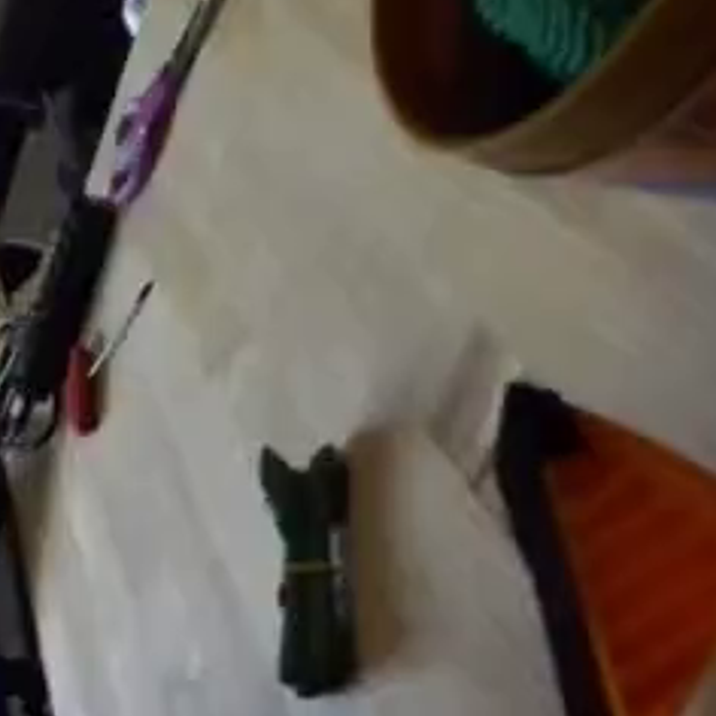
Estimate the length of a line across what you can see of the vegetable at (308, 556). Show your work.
Real size: about 9.3 cm
Opposite edges: (304, 469), (316, 696)
Size in the image = sqrt((316 - 304)^2 + (696 - 469)^2) = 227 px
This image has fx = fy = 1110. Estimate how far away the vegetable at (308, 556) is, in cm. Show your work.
Distance from the camera = focal length * real size / size in the image = 1110 * 9.3 / 227 = 45.5 cm
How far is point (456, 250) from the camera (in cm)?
43.2
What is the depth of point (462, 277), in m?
0.424
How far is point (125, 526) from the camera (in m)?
0.691
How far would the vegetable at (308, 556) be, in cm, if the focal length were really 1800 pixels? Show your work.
Distance from the camera = focal length * real size / size in the image = 1800 * 9.3 / 227 = 73.7 cm
